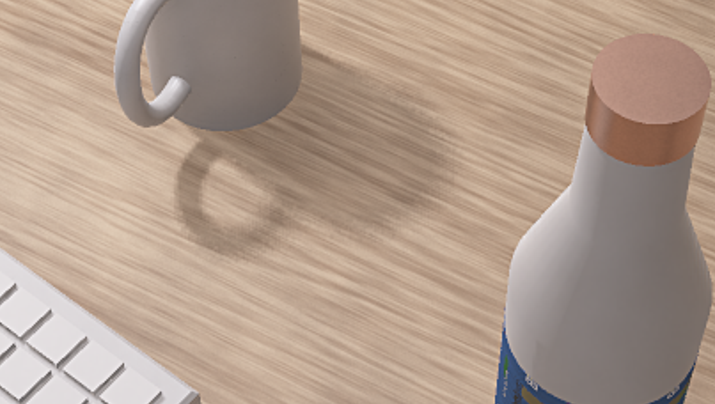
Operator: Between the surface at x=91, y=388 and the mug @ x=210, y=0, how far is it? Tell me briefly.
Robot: Straight-line distance, the mug @ x=210, y=0 to the surface at x=91, y=388: 15.4cm.
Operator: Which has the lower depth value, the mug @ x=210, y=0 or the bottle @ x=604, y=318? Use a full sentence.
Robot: Between the mug @ x=210, y=0 and the bottle @ x=604, y=318, the one that comes first in depth is the bottle.
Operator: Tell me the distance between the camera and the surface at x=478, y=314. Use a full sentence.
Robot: The camera's distance to the surface at x=478, y=314 comes out to 64.1cm.
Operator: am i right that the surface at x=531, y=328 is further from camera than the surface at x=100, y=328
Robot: No
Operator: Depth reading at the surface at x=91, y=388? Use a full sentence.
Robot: In this image, the depth of the surface at x=91, y=388 is roughly 60.4cm.
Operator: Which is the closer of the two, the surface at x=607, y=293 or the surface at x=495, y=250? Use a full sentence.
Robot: In this photo, of the surface at x=607, y=293 and the surface at x=495, y=250, the one closer to the camera is the surface at x=607, y=293.
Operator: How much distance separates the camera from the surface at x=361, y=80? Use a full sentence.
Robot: Measured from the camera, the surface at x=361, y=80 is 71.2cm away.
